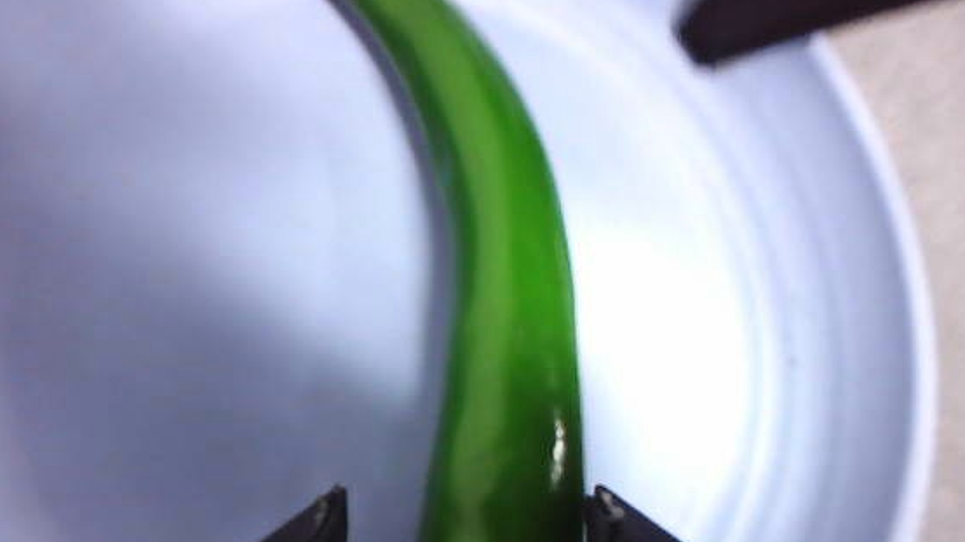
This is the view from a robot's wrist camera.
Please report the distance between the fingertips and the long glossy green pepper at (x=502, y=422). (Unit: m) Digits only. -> 0.034
